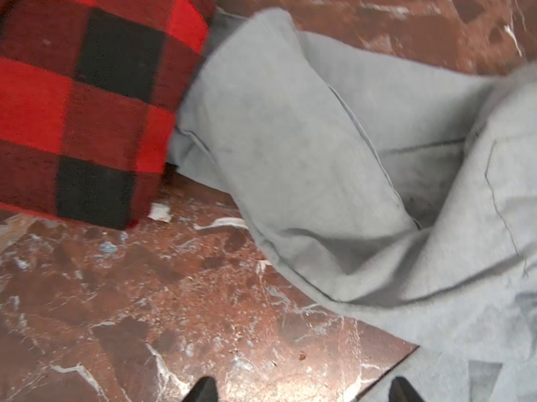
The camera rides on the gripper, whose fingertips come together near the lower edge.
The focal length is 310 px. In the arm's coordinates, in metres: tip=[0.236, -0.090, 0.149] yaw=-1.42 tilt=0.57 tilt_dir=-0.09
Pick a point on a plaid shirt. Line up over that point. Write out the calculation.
Plaid shirt: at (31, 49)
Going straight down, the gripper lands at: (272, 308)
Error right in the image ~ -0.128 m
Error up in the image ~ 0.139 m
Image right, in the arm's axes = (cos(yaw), sin(yaw)) = (cos(-1.42), sin(-1.42)) = (0.150, -0.989)
Image up, in the arm's axes = (-sin(yaw), cos(yaw)) = (0.989, 0.150)
Move = error right * image right + error up * image up = -0.128 * (0.150, -0.989) + 0.139 * (0.989, 0.150) = (0.118, 0.147) m
Target = tip + move = (0.236, -0.090) + (0.118, 0.147) = (0.354, 0.057) m
Length of the move = sqrt(0.118**2 + 0.147**2) = 0.189 m
Already lined up (within 0.02 m)? 0.189 >= 0.02, so no
